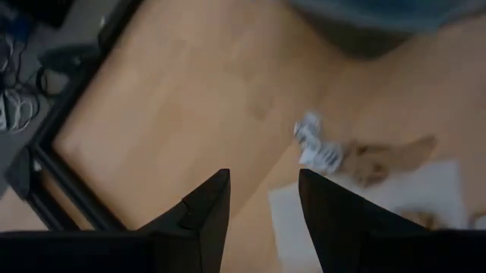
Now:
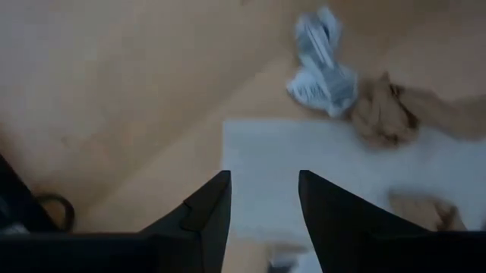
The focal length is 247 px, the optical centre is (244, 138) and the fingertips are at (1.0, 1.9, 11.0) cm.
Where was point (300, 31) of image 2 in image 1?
[295, 131]
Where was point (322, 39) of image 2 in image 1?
[310, 130]
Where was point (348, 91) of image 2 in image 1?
[336, 155]
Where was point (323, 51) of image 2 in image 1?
[312, 137]
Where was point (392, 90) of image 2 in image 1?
[360, 150]
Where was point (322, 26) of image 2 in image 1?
[308, 124]
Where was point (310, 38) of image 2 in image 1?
[303, 132]
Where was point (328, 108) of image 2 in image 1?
[326, 168]
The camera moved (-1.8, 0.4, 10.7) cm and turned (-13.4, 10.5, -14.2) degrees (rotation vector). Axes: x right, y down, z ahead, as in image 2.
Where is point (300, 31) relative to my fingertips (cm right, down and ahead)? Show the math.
Same point in image 1: (295, 131)
Lens distortion: small
With the camera's turn undone = (295, 131) rotated by (13.4, -10.5, 14.2) degrees = (257, 80)
Shift in y = 80 - 31 = 49 px
Pixels from centre = 80 - 138 = -58 px
Depth = (focal length * move down - pixels from centre * move ahead) / shift = (247 * 0.4 - (-58) * 10.7) / 49 = (98.8 - (-620.6)) / 49 = 719.4 / 49 = 14.7 cm
Right of the camera = (x - centre x) * depth / focal length = (300 - 244) * 14.7 / 247 = 3.3 cm
Down from the camera = (y - centre y) * depth / focal length = (31 - 138) * 14.7 / 247 = -6.4 cm
Offset = (right, down, depth) - fingertips = (3.3, -6.4, 14.7) - (1.0, 1.9, 11.0) = (2.3, -8.3, 3.7) cm
Is that point where the fingertips would close? no
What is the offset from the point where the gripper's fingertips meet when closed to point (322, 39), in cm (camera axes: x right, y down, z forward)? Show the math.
Same point in image 1: (310, 130)
Lens distortion: small
With the camera's turn undone = (310, 130) rotated by (13.4, -10.5, 14.2) degrees = (272, 83)
Shift in x = 272 - 322 = -50 px
Pixels from centre = 272 - 244 = 28 px
Depth = (focal length * move right - pixels from centre * move ahead) / shift = (247 * (-1.8) - 28 * 10.7) / (-50) = (-444.6 - 299.6) / (-50) = -744.2 / (-50) = 14.9 cm
Right of the camera = (x - centre x) * depth / focal length = (322 - 244) * 14.9 / 247 = 4.7 cm
Down from the camera = (y - centre y) * depth / focal length = (39 - 138) * 14.9 / 247 = -6.0 cm
Offset = (right, down, depth) - fingertips = (4.7, -6.0, 14.9) - (1.0, 1.9, 11.0) = (3.7, -7.9, 3.9) cm
Is that point where the fingertips would close? no
